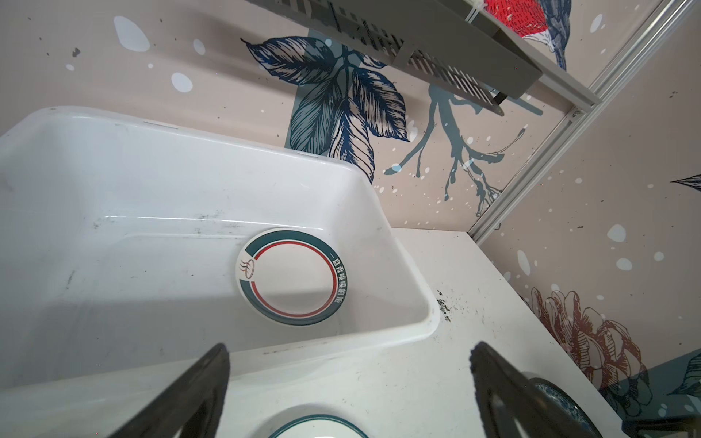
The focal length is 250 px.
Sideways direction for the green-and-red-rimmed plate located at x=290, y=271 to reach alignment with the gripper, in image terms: right.
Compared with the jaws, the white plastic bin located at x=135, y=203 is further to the left in the image.
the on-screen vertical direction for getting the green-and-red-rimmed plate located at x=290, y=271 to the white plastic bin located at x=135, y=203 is up
